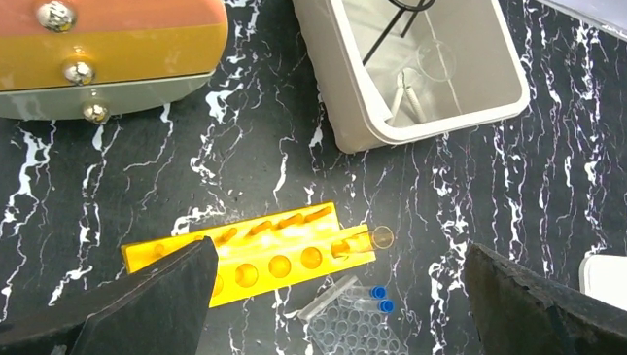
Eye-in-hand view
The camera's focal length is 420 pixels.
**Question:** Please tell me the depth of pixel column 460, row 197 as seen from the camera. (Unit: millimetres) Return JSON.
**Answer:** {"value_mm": 581}

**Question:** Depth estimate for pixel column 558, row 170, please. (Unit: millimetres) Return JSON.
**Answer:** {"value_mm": 649}

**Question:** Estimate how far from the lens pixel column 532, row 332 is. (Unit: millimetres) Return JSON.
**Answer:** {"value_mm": 90}

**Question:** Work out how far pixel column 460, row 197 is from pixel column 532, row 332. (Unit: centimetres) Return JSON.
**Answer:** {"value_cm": 51.6}

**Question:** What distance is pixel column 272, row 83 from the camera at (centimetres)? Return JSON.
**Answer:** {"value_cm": 53.2}

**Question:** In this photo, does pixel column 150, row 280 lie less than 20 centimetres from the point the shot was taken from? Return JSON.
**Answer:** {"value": true}

